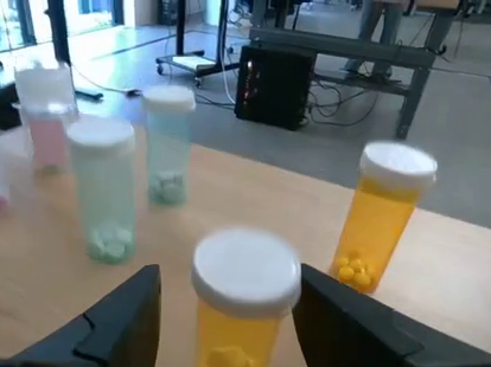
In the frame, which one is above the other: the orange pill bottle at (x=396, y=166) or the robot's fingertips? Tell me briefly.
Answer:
In the frame, the orange pill bottle at (x=396, y=166) is above the robot's fingertips.
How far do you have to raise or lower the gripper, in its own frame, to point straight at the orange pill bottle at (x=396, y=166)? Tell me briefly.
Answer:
Go 2.2 cm up.
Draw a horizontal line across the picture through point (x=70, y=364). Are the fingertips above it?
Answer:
Yes.
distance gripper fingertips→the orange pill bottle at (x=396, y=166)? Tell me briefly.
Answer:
About 8.1 cm straight-line.
